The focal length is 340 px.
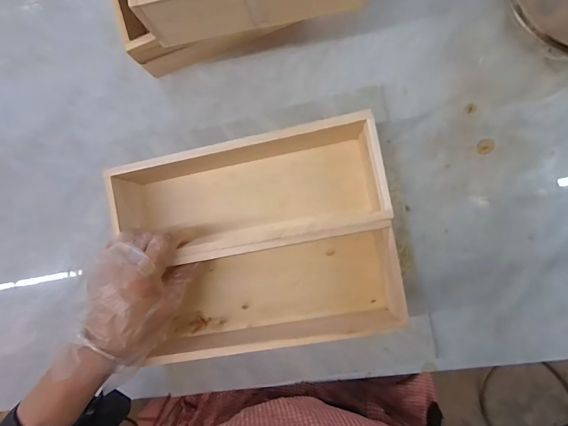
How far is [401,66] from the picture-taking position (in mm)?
387

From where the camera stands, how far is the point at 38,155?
0.418 metres

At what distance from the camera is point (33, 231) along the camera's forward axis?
419 mm

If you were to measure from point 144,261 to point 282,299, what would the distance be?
157mm

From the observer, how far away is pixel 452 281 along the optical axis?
14.32 inches

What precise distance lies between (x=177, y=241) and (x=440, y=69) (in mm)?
331

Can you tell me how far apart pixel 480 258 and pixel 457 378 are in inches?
35.59

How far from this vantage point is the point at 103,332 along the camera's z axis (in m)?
0.271

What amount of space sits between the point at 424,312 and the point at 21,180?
51.2 cm

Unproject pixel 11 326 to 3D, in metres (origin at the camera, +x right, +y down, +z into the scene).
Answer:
(-0.355, 0.148, 0.414)

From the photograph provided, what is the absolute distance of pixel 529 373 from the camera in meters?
1.030

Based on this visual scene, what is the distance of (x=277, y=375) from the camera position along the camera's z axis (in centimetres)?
36.9

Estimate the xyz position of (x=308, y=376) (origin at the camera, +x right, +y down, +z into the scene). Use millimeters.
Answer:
(27, 183, 368)

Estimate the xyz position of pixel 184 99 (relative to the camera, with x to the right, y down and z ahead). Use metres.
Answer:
(-0.119, -0.134, 0.405)

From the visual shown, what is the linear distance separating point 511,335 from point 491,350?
0.026 m

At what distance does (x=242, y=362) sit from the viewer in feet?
1.208

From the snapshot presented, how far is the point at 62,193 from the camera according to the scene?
1.360 feet

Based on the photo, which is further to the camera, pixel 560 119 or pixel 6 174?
pixel 6 174

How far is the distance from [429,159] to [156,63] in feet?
1.084

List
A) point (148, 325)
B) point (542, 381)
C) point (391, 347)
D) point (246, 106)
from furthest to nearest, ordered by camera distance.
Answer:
point (542, 381), point (246, 106), point (391, 347), point (148, 325)

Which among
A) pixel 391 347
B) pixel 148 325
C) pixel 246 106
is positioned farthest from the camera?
pixel 246 106

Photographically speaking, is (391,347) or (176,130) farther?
(176,130)

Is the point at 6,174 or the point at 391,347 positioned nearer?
the point at 391,347
